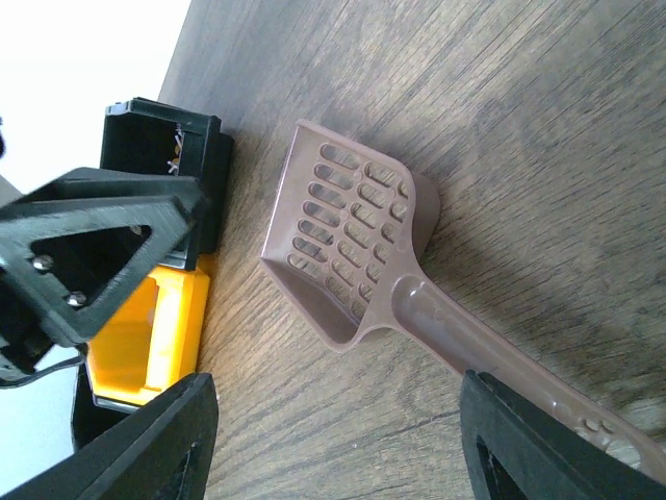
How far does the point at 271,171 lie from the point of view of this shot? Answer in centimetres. 28.6 cm or so.
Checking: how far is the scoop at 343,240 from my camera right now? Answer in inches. Roughly 8.4 in from the viewpoint.
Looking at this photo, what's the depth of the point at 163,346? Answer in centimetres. 33.3 cm, roughly.
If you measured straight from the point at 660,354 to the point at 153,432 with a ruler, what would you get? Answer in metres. About 0.124 m apart.
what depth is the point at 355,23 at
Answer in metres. I'd estimate 0.220 m.
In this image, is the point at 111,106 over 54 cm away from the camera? no
